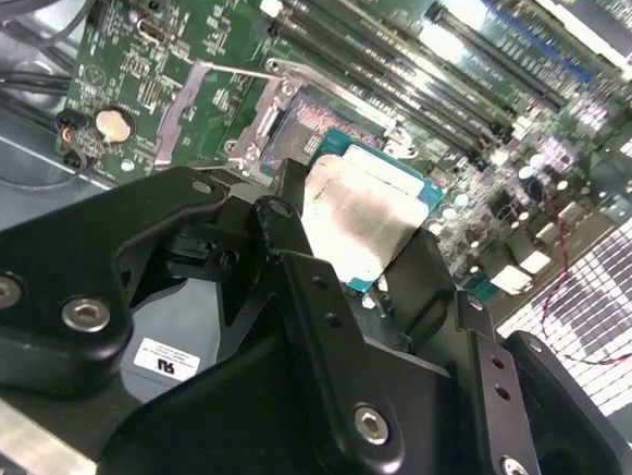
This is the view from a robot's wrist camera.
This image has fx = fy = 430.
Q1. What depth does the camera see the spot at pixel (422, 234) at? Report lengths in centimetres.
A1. 15.0

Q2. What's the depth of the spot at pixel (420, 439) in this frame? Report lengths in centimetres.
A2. 7.5

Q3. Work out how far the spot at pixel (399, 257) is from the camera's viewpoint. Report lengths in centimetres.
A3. 15.6

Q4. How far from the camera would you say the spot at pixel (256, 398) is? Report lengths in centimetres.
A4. 6.9

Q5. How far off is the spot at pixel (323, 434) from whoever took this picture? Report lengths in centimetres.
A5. 6.2

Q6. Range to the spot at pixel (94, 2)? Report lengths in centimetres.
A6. 22.3

